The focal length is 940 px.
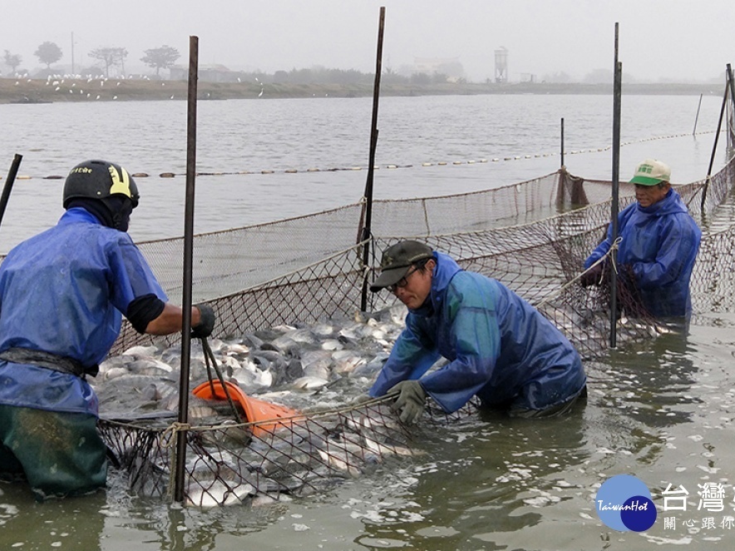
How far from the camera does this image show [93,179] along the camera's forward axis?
15.2 ft

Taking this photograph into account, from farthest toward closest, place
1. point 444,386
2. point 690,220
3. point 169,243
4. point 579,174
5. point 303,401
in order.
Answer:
point 579,174 → point 169,243 → point 690,220 → point 303,401 → point 444,386

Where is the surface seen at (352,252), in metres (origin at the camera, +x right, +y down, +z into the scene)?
(-0.17, -0.26, 10.73)

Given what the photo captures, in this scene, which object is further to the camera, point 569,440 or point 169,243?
point 169,243

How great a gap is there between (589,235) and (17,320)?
22.4ft

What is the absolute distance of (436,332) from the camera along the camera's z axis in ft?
17.8

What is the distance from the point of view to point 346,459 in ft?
17.0

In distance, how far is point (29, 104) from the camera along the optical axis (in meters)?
75.8

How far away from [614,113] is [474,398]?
269 cm

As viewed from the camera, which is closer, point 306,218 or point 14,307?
point 14,307

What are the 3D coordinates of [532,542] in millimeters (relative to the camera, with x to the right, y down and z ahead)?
(778, 1259, 4463)

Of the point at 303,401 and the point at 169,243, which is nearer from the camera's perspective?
the point at 303,401

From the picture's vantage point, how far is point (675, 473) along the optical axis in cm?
525

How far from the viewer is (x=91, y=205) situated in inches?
183

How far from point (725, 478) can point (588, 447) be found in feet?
2.59

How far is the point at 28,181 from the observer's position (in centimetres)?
2310

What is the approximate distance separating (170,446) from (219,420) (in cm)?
82

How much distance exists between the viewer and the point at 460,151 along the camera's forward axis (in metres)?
39.0

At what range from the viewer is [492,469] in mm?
5329

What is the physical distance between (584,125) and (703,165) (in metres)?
31.6

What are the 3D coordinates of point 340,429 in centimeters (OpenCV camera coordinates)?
(-15, 87, 536)

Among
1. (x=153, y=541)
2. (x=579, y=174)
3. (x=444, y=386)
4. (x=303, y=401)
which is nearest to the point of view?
(x=153, y=541)

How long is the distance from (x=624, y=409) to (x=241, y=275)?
513cm
